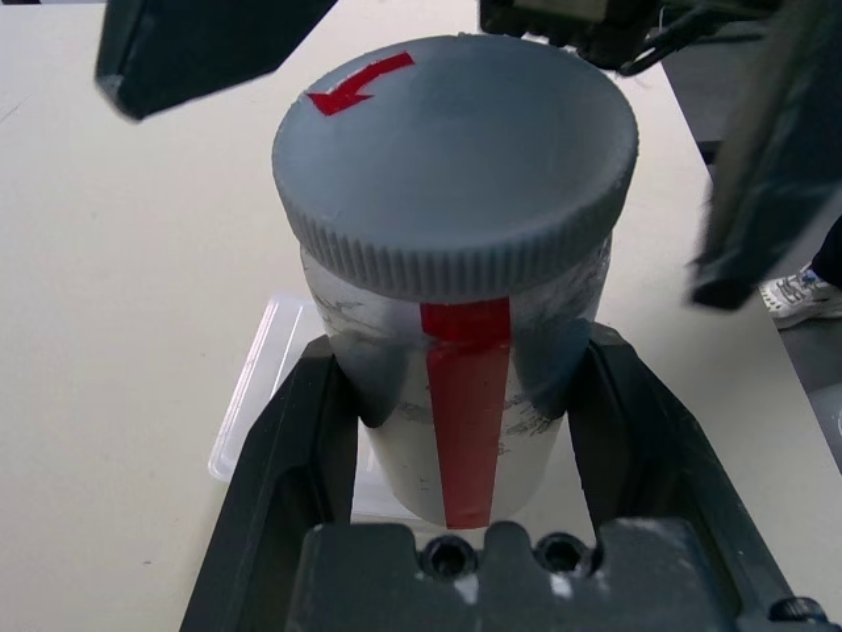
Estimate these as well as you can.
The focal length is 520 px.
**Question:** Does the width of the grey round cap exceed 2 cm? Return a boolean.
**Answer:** true

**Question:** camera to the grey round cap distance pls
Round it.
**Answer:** ~7 cm

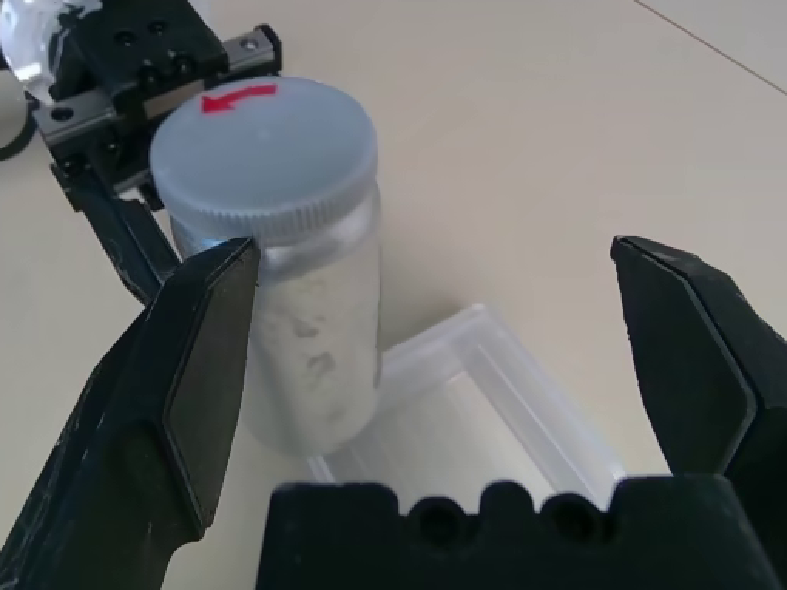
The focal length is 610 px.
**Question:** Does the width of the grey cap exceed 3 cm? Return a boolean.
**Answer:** true

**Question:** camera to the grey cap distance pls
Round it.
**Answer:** ~15 cm

